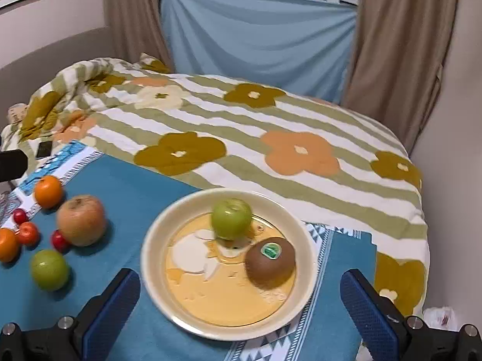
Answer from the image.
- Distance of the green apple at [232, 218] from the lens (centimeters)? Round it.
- It's roughly 28 centimeters from the lens.
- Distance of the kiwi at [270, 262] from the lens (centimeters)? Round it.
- It's roughly 25 centimeters from the lens.
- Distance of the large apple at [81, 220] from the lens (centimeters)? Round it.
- It's roughly 25 centimeters from the lens.
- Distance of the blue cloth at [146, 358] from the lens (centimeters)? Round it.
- It's roughly 20 centimeters from the lens.
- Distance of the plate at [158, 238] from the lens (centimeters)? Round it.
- It's roughly 28 centimeters from the lens.
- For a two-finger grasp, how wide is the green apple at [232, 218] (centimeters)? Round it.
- 5 centimeters wide.
